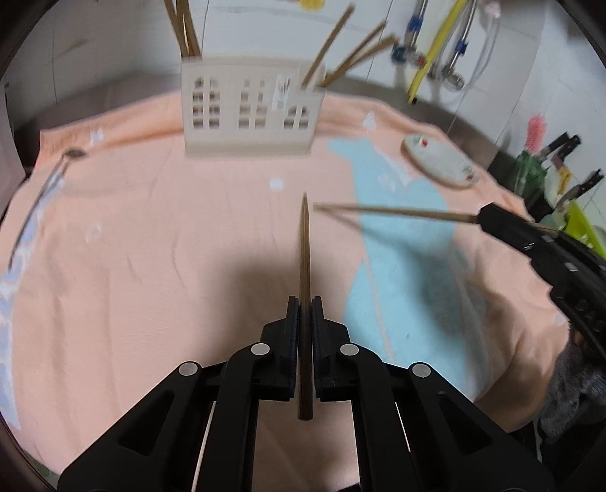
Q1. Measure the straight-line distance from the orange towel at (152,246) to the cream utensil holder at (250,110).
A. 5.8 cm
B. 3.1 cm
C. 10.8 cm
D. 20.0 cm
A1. D.

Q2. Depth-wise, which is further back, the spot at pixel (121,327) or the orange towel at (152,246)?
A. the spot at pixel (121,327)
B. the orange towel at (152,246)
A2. B.

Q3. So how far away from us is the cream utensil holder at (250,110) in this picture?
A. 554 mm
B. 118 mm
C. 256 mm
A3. C.

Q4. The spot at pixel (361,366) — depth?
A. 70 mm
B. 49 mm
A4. A.

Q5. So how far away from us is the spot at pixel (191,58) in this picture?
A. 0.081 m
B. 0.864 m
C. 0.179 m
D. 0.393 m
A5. C.

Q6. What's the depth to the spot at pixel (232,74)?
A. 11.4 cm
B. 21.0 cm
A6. B.

